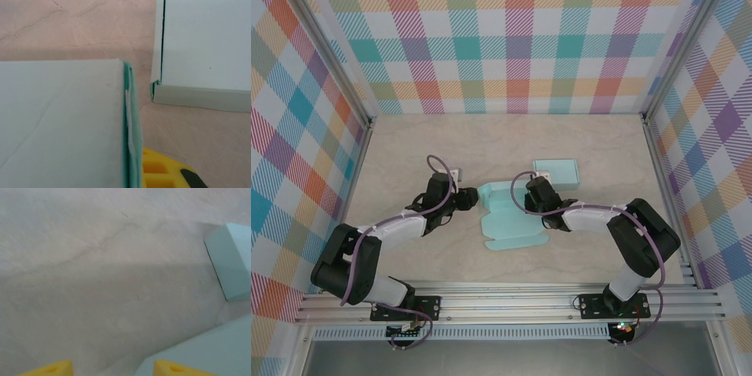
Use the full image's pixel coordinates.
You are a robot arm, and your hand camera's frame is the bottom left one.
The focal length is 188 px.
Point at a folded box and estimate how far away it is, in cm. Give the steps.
Pixel: (238, 261)
Opposite edges: (235, 223), (235, 300)
Apparent size = 300 − 223 = 77 px
Actual size ≈ 10.9 cm
Distance = focal length × actual size ÷ apparent size = 188 × 10.9 ÷ 77 = 26.6 cm
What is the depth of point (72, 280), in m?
0.182
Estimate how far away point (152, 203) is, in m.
0.273
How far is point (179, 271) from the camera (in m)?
0.247
